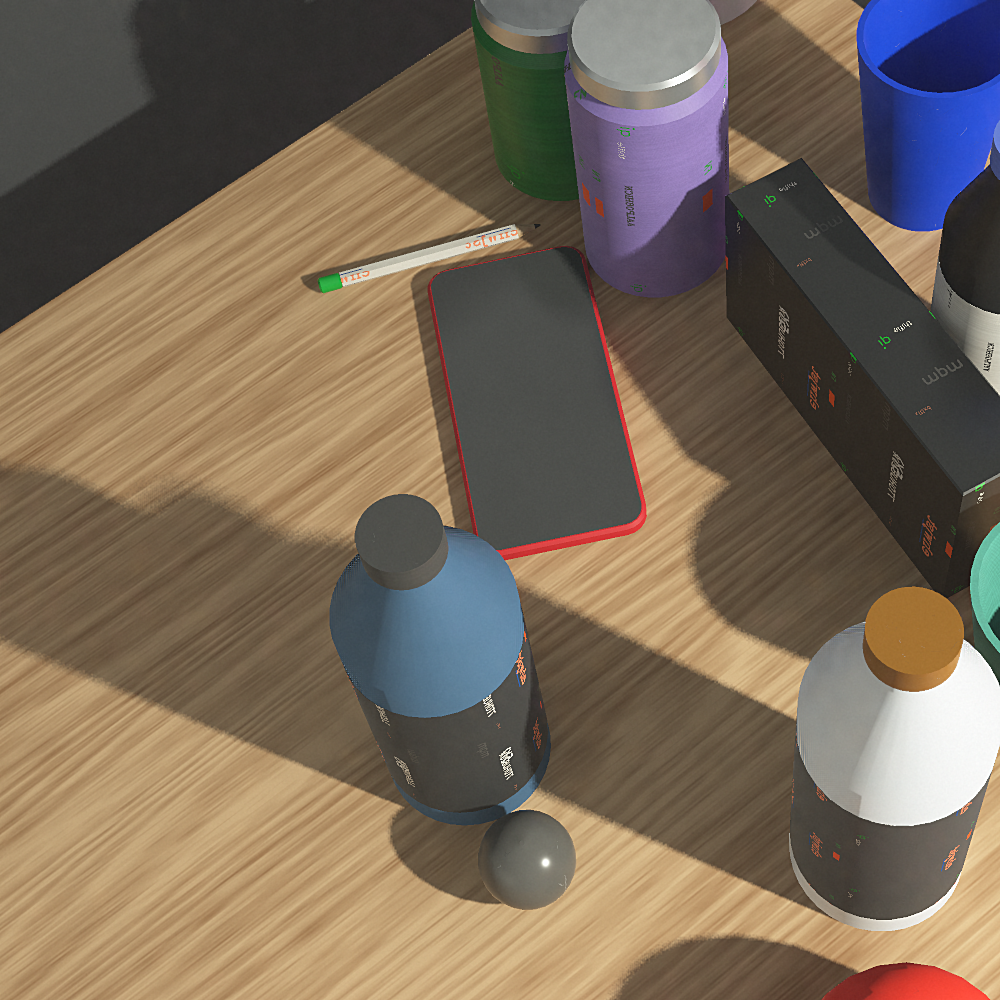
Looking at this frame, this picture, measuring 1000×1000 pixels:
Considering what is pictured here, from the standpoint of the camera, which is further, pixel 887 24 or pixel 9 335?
pixel 9 335

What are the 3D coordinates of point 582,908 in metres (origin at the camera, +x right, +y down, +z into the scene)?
(0.033, 0.163, 0.756)

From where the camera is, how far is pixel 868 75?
82.2cm

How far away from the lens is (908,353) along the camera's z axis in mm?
760

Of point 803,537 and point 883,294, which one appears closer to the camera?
point 883,294

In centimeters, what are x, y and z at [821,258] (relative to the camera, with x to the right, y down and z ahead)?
(13.4, -10.0, 78.8)

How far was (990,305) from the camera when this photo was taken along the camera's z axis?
0.742 m

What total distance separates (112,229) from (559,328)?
15.79 inches

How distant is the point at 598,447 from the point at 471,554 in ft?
0.645

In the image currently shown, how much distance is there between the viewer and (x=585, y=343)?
2.889ft

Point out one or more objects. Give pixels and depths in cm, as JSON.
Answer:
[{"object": "ball", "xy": [527, 859], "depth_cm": 72.9}, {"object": "phone", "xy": [535, 403], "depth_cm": 86.7}]

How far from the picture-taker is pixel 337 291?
0.922 metres

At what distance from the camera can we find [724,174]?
0.847 meters

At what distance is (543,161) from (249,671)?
280 mm

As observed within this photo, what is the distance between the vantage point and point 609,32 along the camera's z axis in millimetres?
789

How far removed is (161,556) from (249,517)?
0.142ft

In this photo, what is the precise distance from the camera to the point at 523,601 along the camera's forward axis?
2.713 ft

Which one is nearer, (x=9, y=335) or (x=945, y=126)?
(x=945, y=126)
